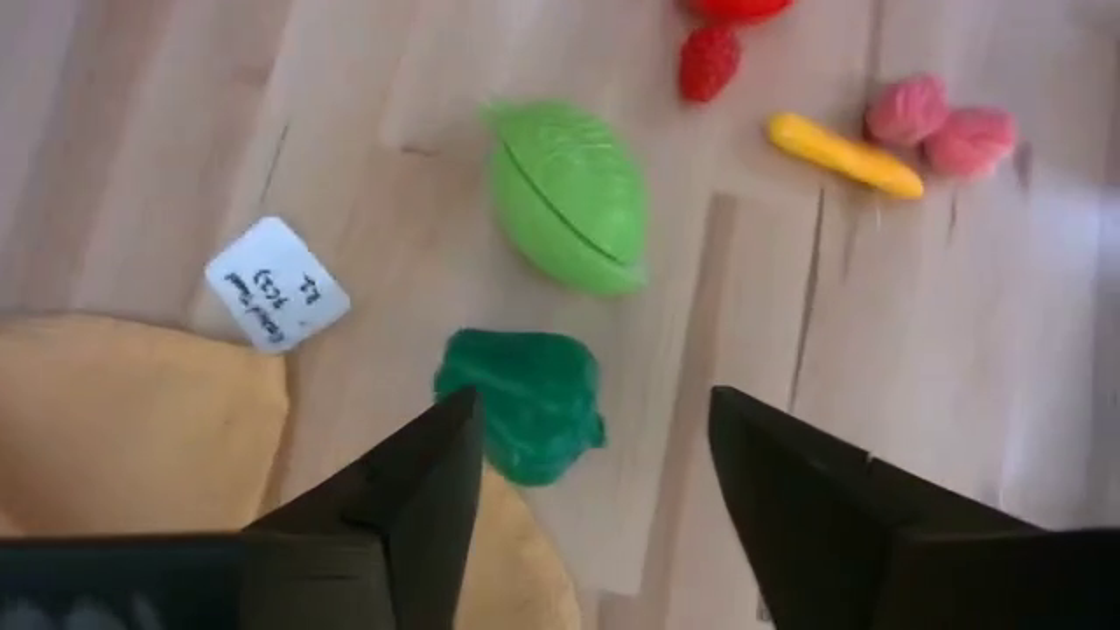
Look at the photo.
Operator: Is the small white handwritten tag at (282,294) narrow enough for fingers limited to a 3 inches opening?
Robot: yes
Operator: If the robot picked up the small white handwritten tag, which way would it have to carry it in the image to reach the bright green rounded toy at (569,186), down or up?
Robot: up
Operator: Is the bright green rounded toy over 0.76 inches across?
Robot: yes
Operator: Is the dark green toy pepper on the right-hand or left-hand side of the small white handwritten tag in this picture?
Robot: right
